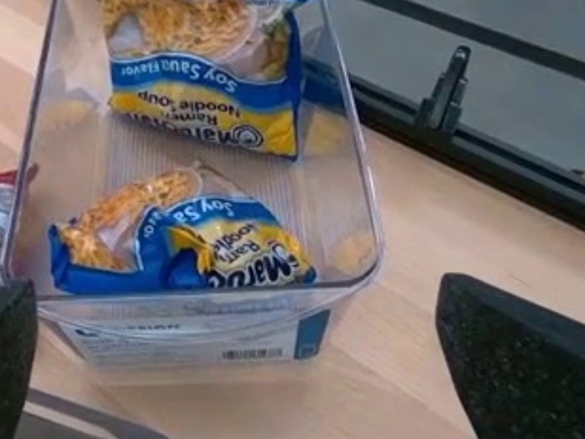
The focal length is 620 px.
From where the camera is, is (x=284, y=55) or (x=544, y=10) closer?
(x=284, y=55)

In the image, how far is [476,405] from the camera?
0.333 ft

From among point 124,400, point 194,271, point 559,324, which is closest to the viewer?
point 559,324

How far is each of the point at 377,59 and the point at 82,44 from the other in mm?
1491

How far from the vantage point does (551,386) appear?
8.5cm

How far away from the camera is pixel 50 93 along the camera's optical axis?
302 millimetres

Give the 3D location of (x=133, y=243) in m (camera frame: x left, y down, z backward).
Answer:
(0.073, 0.011, -0.274)

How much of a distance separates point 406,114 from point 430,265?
0.105 meters

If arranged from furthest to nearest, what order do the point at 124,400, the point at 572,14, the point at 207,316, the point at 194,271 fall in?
1. the point at 572,14
2. the point at 124,400
3. the point at 194,271
4. the point at 207,316

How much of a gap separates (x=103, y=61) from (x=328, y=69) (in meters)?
0.169

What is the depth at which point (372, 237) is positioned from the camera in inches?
10.43

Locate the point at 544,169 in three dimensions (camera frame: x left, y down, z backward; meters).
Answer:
(-0.144, -0.030, -0.390)

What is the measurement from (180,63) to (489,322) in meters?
0.296

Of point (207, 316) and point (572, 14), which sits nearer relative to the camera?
point (207, 316)

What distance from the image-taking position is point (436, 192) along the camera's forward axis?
15.58 inches

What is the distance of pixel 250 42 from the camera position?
0.341m

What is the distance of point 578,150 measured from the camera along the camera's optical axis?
5.237 ft

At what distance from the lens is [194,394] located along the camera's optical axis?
1.023ft

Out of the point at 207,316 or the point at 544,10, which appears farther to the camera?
the point at 544,10

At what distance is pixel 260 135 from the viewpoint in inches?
15.15

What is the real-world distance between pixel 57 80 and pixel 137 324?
0.486 ft

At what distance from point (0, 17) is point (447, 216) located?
1.274ft

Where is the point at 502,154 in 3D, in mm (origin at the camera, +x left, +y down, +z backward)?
(-124, -40, -396)
